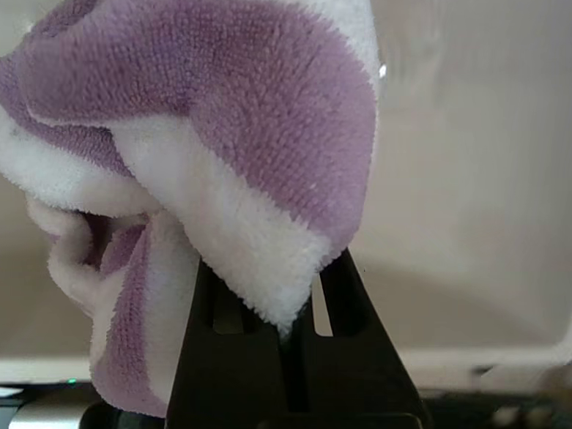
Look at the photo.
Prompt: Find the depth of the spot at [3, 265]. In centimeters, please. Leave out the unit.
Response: 32.2

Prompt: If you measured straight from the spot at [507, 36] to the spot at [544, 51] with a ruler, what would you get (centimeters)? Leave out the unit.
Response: 3.1

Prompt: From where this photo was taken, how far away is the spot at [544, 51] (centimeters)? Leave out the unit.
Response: 42.7

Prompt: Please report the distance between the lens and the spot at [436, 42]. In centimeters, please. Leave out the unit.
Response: 43.4

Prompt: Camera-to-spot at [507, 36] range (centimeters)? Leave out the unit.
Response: 43.2

